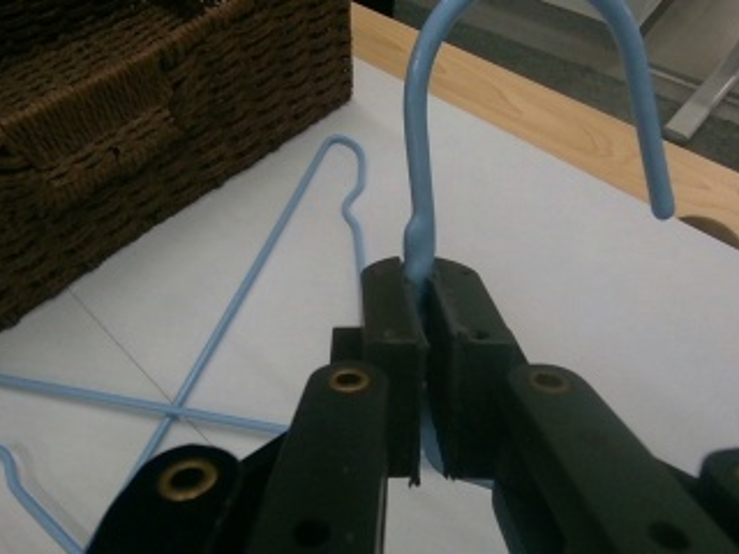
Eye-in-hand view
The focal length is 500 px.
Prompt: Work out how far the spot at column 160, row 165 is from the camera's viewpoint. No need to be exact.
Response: Roughly 31 cm.

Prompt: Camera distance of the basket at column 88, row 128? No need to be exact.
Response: Roughly 25 cm.

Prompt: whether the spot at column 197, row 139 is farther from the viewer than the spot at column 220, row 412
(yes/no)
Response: Yes.

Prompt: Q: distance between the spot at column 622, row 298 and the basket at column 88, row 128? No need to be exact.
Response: Roughly 31 cm.

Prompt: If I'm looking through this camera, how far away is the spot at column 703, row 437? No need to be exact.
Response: Roughly 25 cm.

